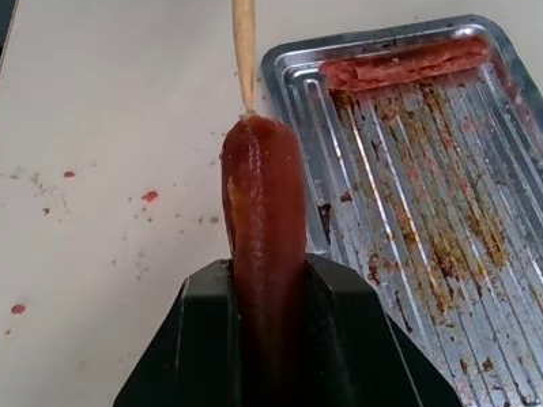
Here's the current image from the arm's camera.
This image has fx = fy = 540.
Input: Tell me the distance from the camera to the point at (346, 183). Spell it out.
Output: twenty-seven centimetres
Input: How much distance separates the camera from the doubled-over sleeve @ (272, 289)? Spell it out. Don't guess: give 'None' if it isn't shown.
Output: None
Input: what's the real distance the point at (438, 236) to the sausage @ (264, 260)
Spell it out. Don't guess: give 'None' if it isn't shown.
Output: twenty centimetres
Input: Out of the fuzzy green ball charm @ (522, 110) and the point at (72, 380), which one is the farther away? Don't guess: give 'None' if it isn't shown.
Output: None
